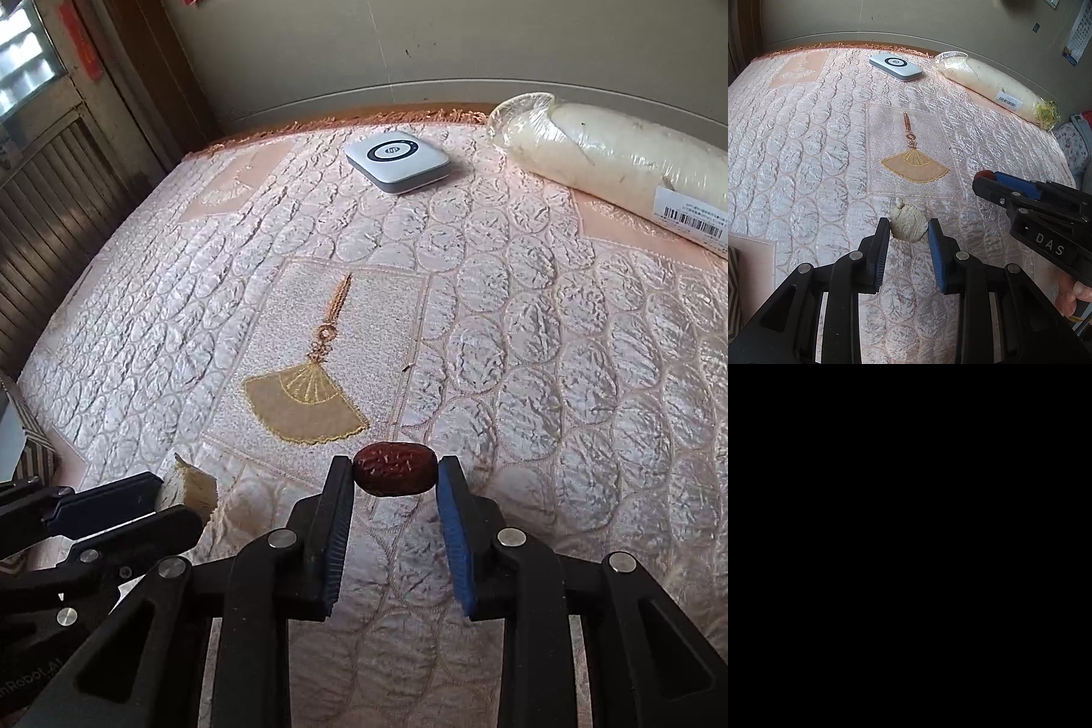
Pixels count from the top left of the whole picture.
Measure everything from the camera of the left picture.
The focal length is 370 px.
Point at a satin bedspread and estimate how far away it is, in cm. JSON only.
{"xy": [595, 381], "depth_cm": 15.2}
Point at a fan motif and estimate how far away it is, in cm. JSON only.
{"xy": [304, 402], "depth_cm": 18.0}
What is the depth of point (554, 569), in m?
0.07
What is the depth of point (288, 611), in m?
0.06
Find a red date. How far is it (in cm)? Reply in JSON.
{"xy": [394, 477], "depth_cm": 11.7}
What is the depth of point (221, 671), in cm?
4.0
